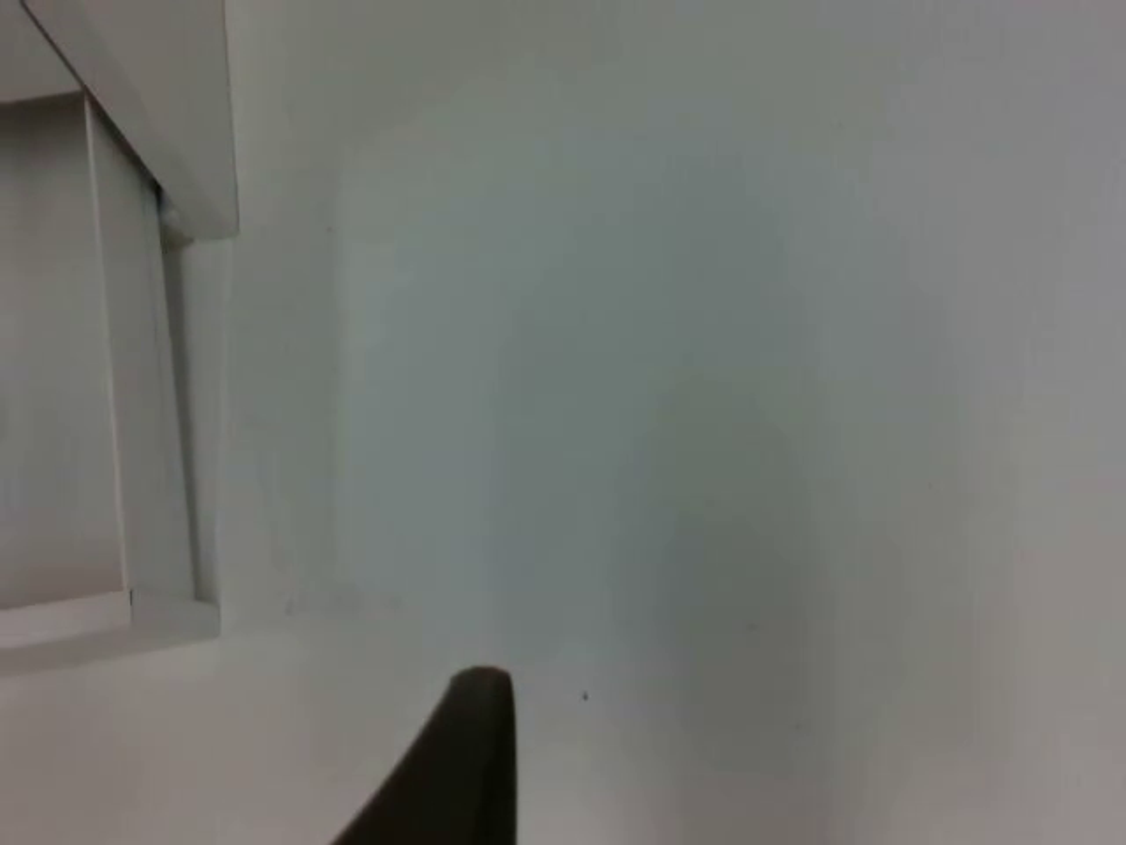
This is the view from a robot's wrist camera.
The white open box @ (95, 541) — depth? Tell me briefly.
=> The white open box @ (95, 541) has a depth from the camera of 401 millimeters.
